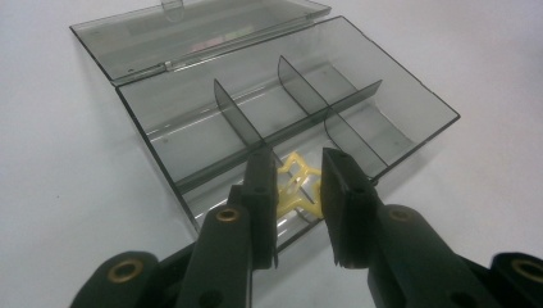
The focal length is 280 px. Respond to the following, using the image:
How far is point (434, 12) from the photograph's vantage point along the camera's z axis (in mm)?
346

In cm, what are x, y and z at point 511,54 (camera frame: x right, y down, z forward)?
(28.2, -11.7, 32.5)

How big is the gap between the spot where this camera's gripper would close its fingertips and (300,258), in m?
0.075

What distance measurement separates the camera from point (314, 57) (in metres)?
0.257

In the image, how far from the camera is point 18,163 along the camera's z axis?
0.543ft

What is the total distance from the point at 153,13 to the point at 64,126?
136 millimetres

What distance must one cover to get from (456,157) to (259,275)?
186 millimetres

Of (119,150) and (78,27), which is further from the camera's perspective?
(78,27)

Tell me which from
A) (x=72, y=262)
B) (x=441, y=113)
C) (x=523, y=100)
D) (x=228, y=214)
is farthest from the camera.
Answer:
(x=523, y=100)

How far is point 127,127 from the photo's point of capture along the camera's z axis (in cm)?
19.0

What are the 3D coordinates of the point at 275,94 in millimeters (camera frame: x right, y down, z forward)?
(3, -49, 228)

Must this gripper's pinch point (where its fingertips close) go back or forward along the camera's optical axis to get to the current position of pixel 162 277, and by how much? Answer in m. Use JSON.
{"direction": "back", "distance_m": 0.051}

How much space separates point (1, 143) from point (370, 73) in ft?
0.864

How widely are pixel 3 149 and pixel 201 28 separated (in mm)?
173

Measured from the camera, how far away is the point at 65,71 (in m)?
0.206

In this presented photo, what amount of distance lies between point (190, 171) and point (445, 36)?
32.6 cm

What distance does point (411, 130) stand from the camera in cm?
22.2

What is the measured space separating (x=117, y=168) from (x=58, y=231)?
0.148 ft

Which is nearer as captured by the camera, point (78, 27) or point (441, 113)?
point (441, 113)

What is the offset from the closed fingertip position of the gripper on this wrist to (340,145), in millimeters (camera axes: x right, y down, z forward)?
(41, -14, 94)

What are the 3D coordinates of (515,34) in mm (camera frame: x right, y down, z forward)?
(309, -152, 351)

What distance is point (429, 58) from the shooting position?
293mm

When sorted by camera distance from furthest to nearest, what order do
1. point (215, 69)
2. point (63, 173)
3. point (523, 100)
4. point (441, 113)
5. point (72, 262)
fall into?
1. point (523, 100)
2. point (215, 69)
3. point (441, 113)
4. point (63, 173)
5. point (72, 262)

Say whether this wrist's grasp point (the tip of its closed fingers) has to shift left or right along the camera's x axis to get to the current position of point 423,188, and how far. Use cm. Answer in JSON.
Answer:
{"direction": "right", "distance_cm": 10.3}

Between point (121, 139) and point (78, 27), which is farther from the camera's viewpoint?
point (78, 27)

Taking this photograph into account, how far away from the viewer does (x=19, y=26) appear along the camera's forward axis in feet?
0.728

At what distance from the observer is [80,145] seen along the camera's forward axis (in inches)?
6.99
